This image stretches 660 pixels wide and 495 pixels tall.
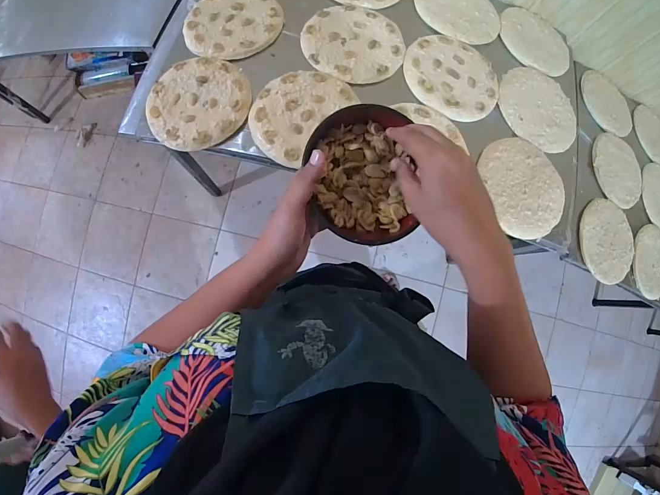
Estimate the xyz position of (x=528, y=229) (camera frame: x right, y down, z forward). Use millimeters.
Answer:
(376, -39, 634)

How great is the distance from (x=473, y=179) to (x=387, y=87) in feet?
1.523

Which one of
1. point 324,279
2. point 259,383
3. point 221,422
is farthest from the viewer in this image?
point 324,279

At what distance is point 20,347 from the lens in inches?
12.94

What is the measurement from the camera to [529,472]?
0.603ft

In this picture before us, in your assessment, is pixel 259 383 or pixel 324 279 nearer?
pixel 259 383

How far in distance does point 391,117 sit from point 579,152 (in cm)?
66.6

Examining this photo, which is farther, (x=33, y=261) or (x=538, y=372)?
(x=33, y=261)

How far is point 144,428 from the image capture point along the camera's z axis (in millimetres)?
181

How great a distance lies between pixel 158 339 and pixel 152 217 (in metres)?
1.164

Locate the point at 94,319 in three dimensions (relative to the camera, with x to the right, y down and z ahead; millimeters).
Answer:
(-970, 282, 1287)

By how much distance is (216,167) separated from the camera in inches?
52.71

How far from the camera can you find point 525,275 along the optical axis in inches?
53.82

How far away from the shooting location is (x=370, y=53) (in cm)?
65.1

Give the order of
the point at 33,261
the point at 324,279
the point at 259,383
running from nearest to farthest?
the point at 259,383 < the point at 324,279 < the point at 33,261

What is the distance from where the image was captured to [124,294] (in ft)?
4.300

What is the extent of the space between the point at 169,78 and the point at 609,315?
193.4cm

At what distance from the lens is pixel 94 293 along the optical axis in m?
1.289

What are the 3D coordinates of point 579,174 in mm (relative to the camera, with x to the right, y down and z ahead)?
(606, -188, 743)

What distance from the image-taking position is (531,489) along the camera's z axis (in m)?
0.170

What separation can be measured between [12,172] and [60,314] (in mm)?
774

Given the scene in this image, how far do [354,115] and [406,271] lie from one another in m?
1.080
